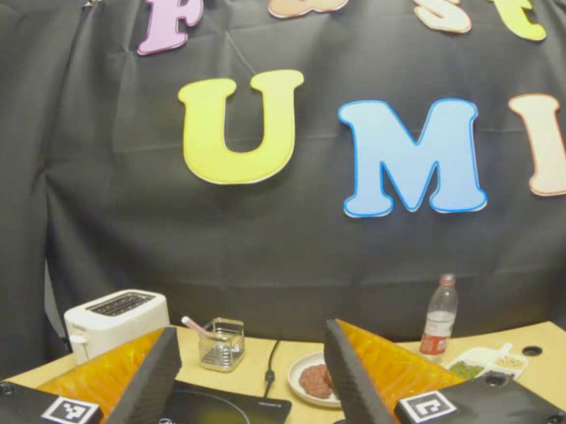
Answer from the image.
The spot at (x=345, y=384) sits 110 millimeters from the camera.
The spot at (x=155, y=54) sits 858 millimeters from the camera.
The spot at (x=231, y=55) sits 813 millimeters from the camera.
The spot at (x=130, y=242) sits 834 millimeters from the camera.
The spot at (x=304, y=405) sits 492 millimeters from the camera.
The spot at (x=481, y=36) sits 692 millimeters from the camera.
